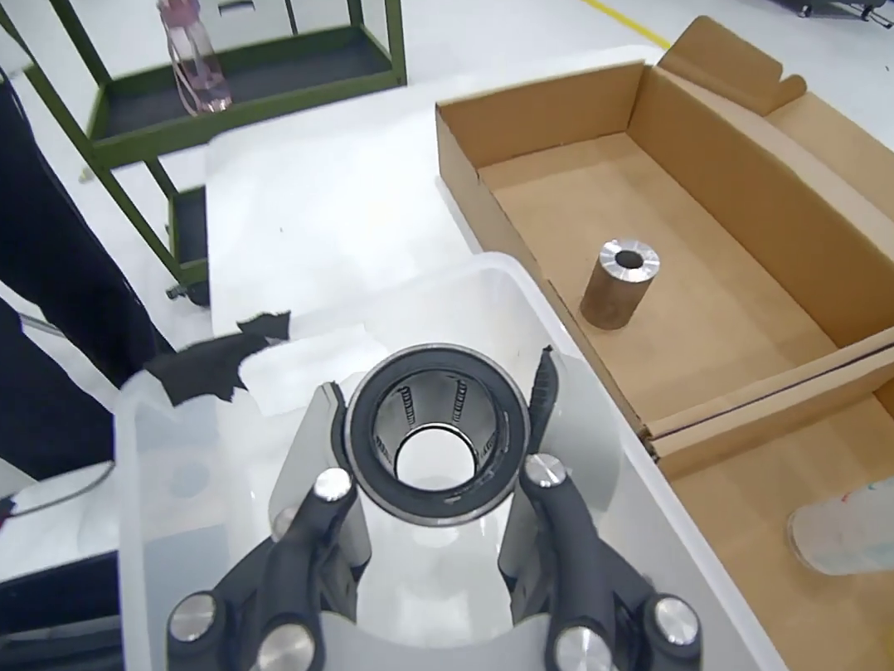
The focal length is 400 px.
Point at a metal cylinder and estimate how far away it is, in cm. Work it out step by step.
Position in the image: (626, 267)
Edges: (596, 326), (639, 241)
Size in pixels = sqrt((639 - 596)**2 + (326 - 241)**2) = 95 px
Real size ~ 6.1 cm
Depth = focal length * real size / size in pixels = 400 * 6.1 / 95 = 25.7 cm
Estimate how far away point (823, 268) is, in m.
0.259
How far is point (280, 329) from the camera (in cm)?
18.0
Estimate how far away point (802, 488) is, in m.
0.221
